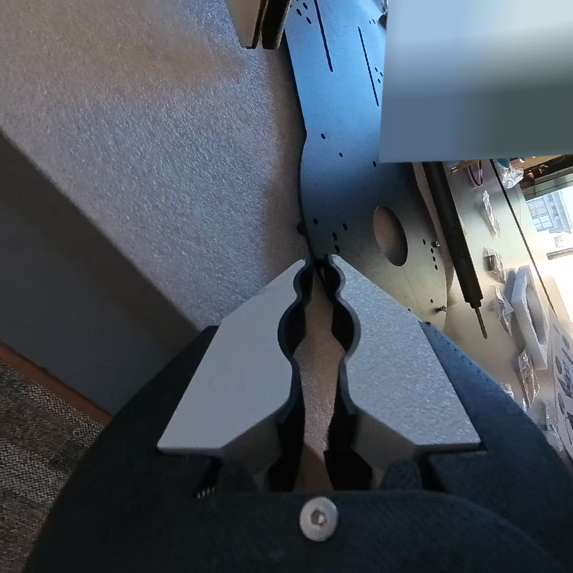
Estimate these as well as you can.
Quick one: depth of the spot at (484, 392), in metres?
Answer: 0.070
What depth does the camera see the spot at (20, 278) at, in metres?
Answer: 0.092
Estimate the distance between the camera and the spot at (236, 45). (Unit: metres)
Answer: 0.159
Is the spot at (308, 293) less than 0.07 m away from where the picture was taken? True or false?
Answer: false
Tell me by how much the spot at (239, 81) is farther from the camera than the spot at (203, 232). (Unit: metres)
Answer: 0.029
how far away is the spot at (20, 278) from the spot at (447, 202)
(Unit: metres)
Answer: 0.288
